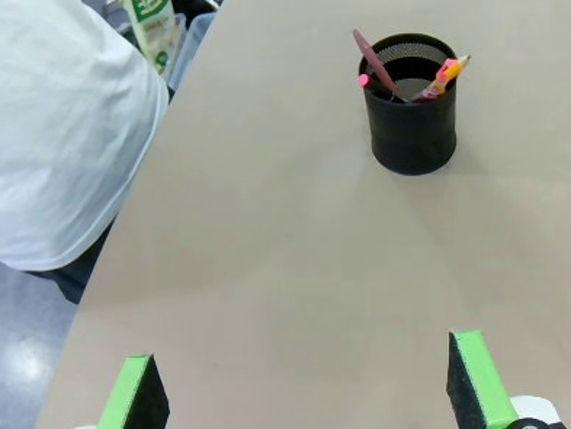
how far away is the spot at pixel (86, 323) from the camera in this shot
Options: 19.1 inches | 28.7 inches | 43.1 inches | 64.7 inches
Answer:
19.1 inches
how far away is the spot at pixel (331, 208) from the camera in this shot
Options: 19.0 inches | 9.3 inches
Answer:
19.0 inches
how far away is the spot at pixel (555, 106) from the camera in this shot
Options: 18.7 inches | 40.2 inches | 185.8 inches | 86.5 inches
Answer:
18.7 inches
